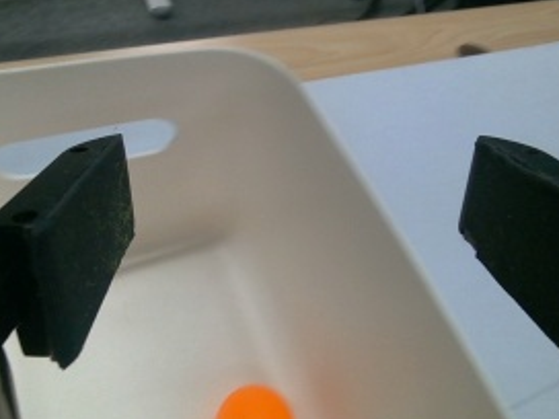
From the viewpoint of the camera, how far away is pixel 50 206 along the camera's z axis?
0.237 ft

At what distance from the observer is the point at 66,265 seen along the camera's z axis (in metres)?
0.075

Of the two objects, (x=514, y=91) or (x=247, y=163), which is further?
(x=514, y=91)

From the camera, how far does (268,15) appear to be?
1.618 meters

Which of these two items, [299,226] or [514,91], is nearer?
[299,226]

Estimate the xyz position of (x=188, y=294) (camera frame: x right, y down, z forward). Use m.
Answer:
(-0.057, 0.053, 0.276)

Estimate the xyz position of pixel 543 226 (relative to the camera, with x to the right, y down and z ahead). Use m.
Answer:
(0.049, 0.003, 0.083)

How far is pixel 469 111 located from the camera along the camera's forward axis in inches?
17.03

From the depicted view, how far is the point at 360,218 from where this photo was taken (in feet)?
0.573

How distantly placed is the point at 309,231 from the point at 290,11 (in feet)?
5.366

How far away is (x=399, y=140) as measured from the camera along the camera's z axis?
39.4 centimetres

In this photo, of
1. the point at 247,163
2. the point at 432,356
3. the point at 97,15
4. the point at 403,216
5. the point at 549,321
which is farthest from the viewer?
the point at 97,15

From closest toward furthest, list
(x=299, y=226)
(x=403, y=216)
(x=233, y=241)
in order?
(x=299, y=226)
(x=233, y=241)
(x=403, y=216)

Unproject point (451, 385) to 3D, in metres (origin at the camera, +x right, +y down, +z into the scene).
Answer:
(0.056, 0.058, 0.148)

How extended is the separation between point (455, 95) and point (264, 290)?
29.8cm

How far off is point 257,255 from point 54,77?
15.0 centimetres

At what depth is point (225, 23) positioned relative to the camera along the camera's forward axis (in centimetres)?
154.2

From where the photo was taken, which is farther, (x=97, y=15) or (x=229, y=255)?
(x=97, y=15)

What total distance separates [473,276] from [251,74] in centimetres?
23.1

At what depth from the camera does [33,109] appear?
18.1 cm

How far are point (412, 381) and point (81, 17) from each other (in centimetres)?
158.1

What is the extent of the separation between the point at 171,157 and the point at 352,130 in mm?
201

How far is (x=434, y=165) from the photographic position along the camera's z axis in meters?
0.385
